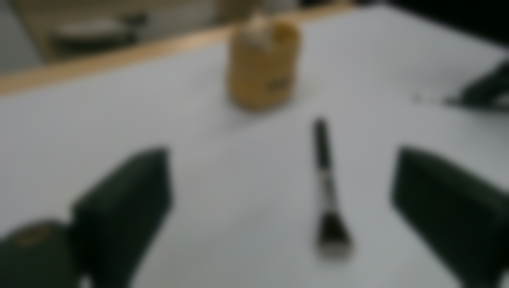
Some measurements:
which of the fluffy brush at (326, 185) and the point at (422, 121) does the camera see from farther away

Probably the point at (422, 121).

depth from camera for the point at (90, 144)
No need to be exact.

Looks like 26 centimeters.

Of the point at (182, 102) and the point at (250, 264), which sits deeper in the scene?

It would be the point at (182, 102).

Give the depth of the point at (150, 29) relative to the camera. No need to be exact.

About 187 centimeters from the camera.

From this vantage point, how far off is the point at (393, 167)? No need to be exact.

Roughly 25 centimeters from the viewpoint.

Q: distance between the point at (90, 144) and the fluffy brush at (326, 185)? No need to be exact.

The distance is about 23 centimeters.

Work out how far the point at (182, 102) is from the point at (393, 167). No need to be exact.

Just about 24 centimeters.

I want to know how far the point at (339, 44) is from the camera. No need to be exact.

45 centimeters or so.

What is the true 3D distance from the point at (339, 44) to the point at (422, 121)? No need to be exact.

About 21 centimeters apart.

